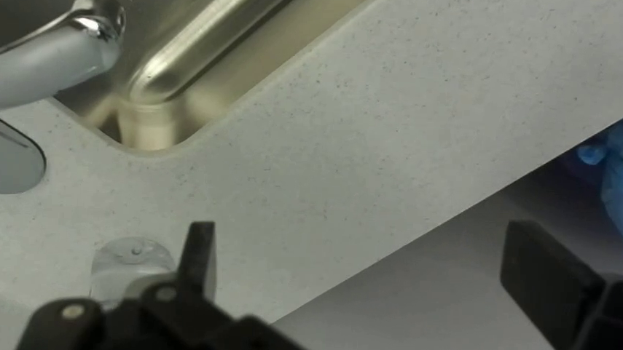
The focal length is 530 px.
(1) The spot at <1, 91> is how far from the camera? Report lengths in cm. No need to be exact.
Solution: Approximately 21 centimeters.
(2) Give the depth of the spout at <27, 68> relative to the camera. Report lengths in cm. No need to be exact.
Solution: That's 20 centimeters.
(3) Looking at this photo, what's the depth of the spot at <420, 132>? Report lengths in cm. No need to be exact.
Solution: It's about 46 centimeters away.
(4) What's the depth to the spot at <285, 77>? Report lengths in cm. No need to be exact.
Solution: 40 centimeters, roughly.
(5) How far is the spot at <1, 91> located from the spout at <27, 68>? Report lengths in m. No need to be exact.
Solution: Close to 0.02 meters.
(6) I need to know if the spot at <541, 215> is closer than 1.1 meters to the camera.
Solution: yes
